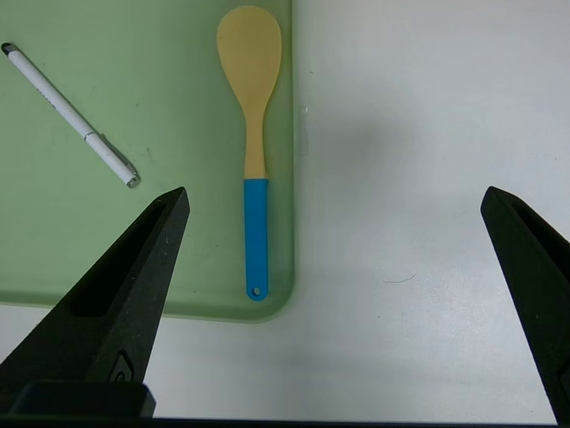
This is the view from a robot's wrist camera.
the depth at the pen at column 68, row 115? 10.8in
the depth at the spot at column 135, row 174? 10.8in
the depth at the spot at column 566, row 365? 3.2in
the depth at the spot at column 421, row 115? 9.2in
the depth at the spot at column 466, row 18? 8.9in
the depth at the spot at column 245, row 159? 9.7in
